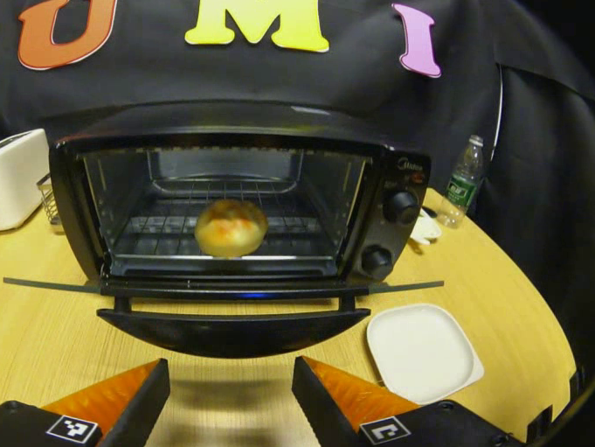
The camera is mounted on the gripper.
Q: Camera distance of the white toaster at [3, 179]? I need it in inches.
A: Approx. 9.3 inches
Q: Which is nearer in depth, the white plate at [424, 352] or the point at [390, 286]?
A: The white plate at [424, 352]
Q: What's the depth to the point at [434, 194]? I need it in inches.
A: Approx. 26.0 inches
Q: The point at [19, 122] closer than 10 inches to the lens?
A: No
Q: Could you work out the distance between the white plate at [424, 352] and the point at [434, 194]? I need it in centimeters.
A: Approx. 52.5 centimeters
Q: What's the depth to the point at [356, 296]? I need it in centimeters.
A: Approx. 31.0 centimeters
